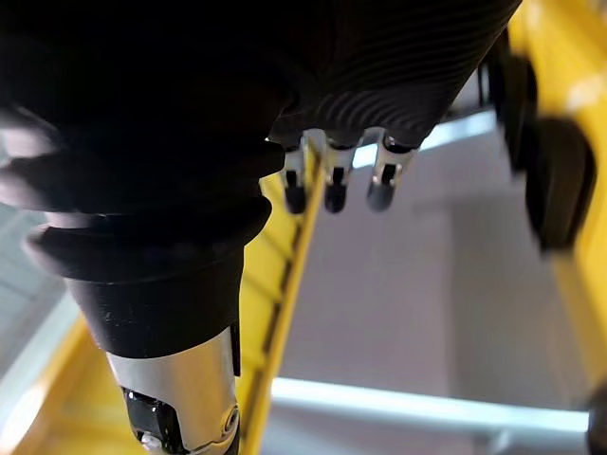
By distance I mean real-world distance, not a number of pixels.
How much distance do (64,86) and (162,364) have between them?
0.197 ft

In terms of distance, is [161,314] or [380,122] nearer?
[161,314]

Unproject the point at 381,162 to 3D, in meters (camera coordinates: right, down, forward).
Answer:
(0.048, -0.043, 0.159)

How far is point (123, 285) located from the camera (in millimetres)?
60

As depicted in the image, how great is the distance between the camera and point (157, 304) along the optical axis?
64 mm

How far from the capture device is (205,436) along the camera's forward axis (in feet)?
0.281

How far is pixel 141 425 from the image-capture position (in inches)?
3.06

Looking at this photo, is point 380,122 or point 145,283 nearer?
point 145,283

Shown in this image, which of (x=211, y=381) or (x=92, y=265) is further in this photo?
(x=211, y=381)

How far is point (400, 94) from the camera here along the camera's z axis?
7.9cm

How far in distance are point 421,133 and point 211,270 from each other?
0.275ft

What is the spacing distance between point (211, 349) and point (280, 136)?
80mm

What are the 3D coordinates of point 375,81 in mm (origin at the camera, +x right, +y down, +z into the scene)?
(20, -41, 73)

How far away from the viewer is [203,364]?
76mm

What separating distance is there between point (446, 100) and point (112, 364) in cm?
11.6

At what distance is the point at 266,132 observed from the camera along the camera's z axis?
6.1 centimetres

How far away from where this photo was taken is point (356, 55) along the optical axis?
0.063m

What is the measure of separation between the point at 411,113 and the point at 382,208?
0.375ft

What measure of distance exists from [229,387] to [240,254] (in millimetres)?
45

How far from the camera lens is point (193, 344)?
7.2cm

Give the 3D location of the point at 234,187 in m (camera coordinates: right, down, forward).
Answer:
(-0.013, -0.011, 0.060)
